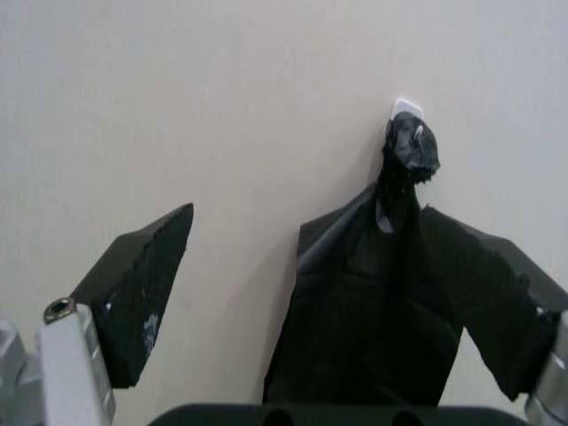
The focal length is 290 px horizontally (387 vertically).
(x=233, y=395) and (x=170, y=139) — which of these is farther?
(x=233, y=395)

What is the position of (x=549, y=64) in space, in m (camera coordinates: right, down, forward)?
(0.441, -0.186, 0.472)

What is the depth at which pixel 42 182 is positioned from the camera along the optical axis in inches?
13.10

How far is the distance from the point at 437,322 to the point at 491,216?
0.632ft

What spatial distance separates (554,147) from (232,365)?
613 millimetres

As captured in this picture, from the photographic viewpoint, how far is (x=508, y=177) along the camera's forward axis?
0.49m

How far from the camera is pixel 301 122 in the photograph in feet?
1.29

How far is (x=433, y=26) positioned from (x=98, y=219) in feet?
1.63

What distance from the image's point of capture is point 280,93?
0.38 m

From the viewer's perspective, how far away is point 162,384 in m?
0.41

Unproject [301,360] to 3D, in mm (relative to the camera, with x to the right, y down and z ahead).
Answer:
(26, 149, 391)

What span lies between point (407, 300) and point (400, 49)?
276 millimetres

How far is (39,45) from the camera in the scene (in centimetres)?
31.1

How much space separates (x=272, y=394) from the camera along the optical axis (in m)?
0.38

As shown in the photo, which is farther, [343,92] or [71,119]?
[343,92]

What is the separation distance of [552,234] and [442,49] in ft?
1.18

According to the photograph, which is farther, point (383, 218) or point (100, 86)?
point (383, 218)

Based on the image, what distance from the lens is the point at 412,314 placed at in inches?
17.01

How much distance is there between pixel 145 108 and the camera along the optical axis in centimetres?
34.6

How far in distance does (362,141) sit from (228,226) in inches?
8.38

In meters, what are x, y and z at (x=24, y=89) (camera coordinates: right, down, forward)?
(-0.284, -0.104, 0.314)
